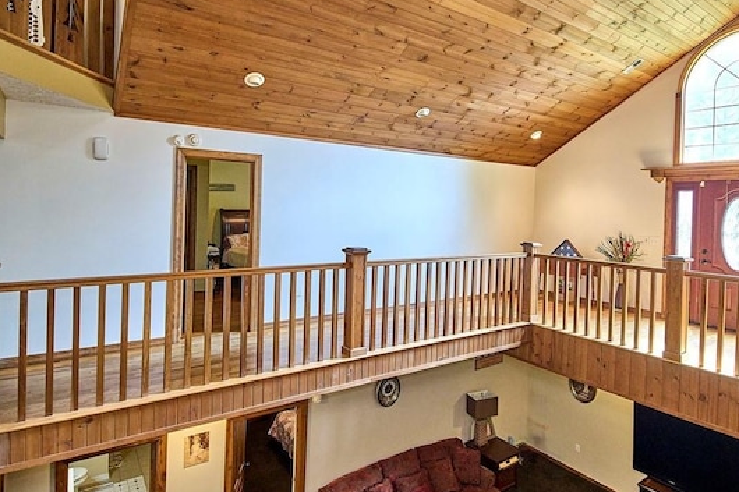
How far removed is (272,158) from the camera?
539cm

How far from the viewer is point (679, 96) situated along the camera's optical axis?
6037 millimetres

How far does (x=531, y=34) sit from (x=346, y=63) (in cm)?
185

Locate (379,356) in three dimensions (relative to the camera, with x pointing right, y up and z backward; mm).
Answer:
(101, -1005, -4419)

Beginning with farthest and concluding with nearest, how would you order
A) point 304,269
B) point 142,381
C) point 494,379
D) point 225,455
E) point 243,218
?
1. point 243,218
2. point 494,379
3. point 225,455
4. point 304,269
5. point 142,381

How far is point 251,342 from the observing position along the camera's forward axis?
4.73 meters

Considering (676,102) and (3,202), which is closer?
(3,202)

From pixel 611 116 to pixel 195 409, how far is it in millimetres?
6427

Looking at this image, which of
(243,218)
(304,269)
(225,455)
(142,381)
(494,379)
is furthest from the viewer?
(243,218)

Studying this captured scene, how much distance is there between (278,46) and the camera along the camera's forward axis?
422 cm

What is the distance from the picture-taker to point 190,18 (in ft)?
12.2

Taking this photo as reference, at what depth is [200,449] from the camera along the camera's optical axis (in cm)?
490

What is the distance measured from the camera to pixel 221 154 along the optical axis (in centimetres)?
508

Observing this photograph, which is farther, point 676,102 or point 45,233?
point 676,102

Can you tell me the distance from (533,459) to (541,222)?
3.71 meters

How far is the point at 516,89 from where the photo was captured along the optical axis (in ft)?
18.5

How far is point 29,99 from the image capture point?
4.08 meters

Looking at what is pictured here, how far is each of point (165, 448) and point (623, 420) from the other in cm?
552

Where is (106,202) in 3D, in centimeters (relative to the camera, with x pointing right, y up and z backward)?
(-233, 38, -452)

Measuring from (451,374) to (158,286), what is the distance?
3828mm

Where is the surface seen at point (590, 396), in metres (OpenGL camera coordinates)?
(3.10, -2.11, -6.60)

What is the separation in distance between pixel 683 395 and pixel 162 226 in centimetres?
500

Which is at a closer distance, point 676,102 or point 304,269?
point 304,269
